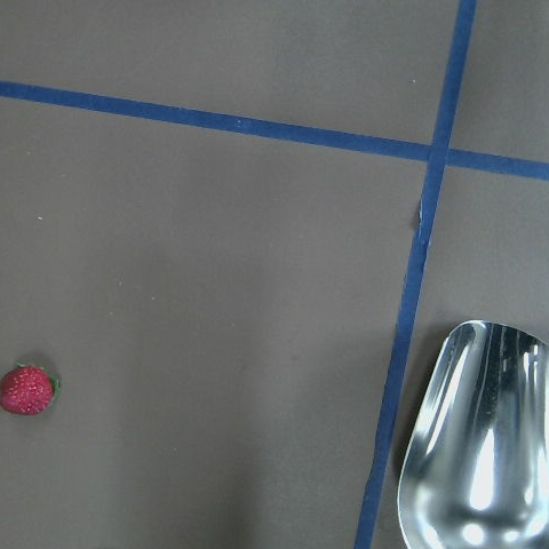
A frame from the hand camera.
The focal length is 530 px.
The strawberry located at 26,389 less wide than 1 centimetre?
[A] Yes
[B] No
[B] No
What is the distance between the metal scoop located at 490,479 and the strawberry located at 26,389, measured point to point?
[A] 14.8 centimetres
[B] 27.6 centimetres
[B] 27.6 centimetres
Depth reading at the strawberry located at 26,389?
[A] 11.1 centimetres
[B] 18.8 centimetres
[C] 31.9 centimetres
[C] 31.9 centimetres
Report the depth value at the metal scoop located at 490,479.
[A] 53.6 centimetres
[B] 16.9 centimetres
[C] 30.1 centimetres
[C] 30.1 centimetres
